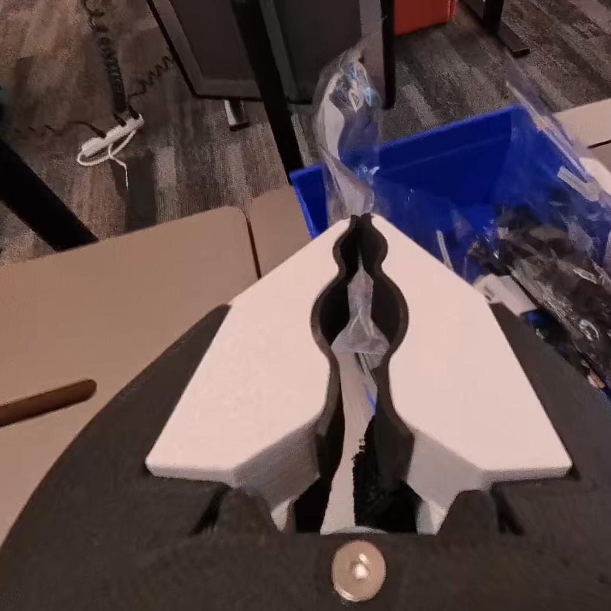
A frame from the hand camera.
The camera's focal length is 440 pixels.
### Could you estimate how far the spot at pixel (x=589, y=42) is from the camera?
Close to 163.7 cm.

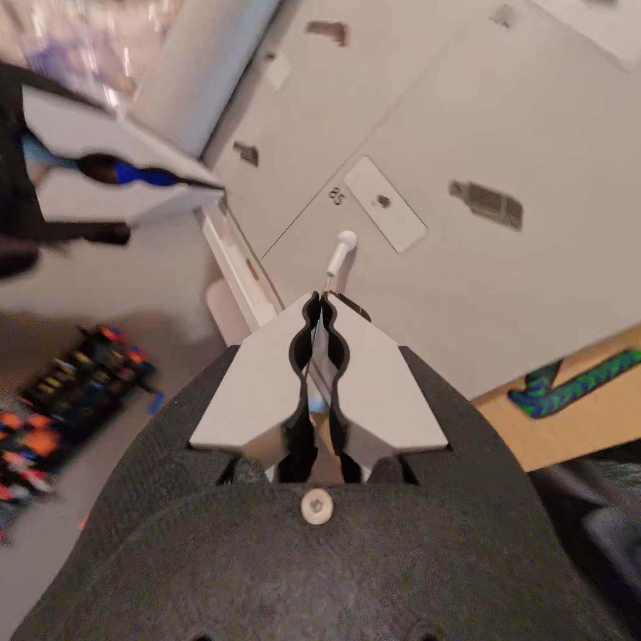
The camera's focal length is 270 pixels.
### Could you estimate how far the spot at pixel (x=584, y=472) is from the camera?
Close to 20.4 cm.

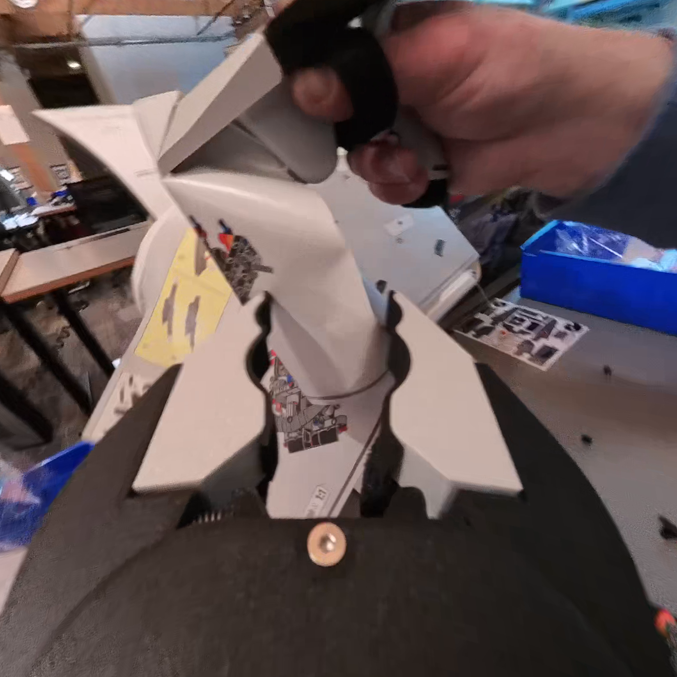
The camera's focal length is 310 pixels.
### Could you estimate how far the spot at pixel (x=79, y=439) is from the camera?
Close to 150.4 cm.

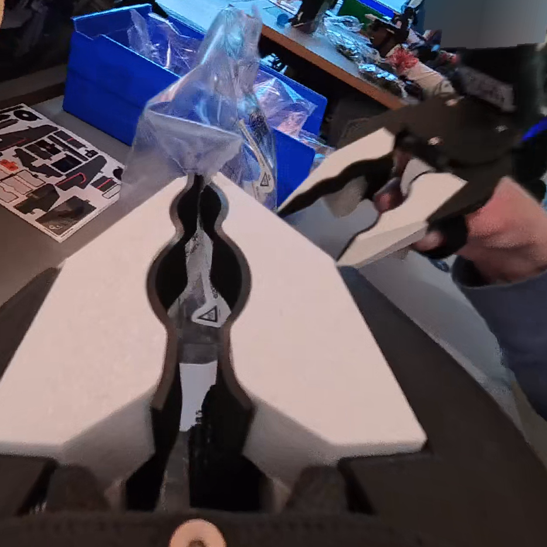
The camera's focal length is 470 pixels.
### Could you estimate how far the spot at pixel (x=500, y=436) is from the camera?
Close to 7.3 cm.

